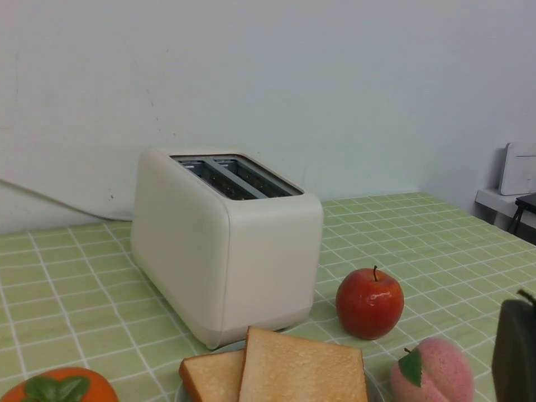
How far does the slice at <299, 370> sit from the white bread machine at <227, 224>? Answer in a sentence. From the white bread machine at <227, 224> to the slice at <299, 370> it is 5.8 in.
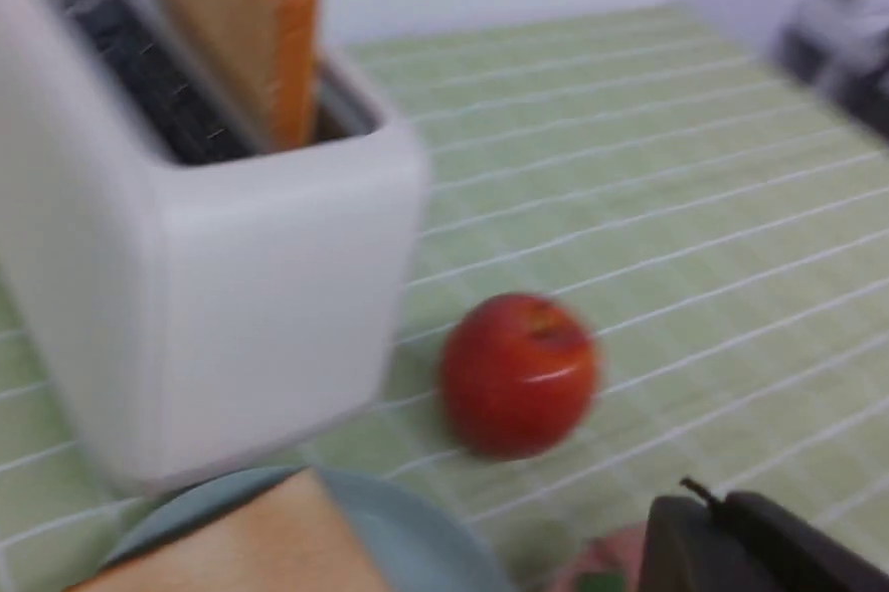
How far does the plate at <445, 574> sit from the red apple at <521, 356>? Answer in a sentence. From the red apple at <521, 356> to the plate at <445, 574> it is 4.3 in.
